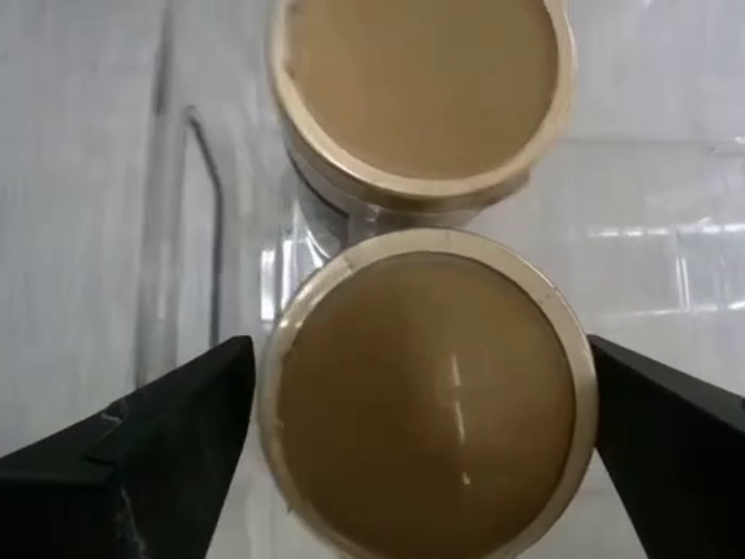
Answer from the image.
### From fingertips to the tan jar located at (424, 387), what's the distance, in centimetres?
I estimate 2.2cm.

